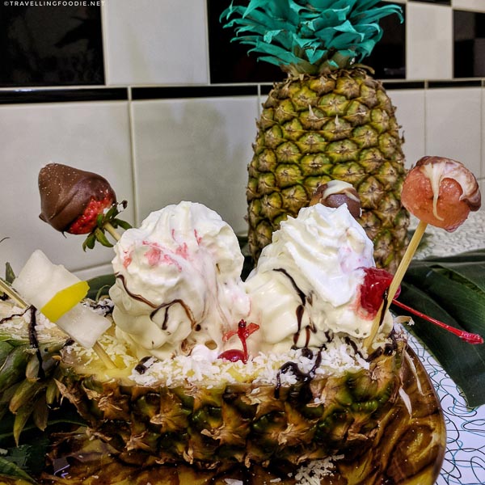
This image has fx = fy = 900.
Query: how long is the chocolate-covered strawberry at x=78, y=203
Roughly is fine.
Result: Estimated 5 cm.
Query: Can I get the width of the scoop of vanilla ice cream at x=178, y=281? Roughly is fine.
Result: Looks like 7 cm.
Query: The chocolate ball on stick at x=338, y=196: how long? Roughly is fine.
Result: close to 3 cm
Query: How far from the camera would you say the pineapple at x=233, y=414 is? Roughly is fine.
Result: The depth is 43 cm.
